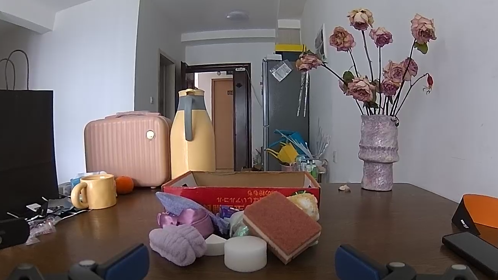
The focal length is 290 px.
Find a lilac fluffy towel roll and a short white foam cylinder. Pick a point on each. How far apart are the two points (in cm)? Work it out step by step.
Lilac fluffy towel roll: at (179, 244), depth ≈ 37.2 cm
Short white foam cylinder: at (245, 252), depth ≈ 37.2 cm
Difference in the image plane ≈ 9.0 cm
Depth difference = 37.2 − 37.2 = 0.0 cm
Distance = √(difference in the image plane² + depth difference²) = √(9.0² + 0.0²) = 9.0 cm
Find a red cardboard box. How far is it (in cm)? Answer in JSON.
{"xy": [237, 190], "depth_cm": 58.2}
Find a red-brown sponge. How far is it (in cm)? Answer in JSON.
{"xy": [273, 217], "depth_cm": 41.1}
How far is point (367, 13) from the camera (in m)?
0.666
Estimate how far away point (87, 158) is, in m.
0.877
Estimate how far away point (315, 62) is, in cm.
73.9
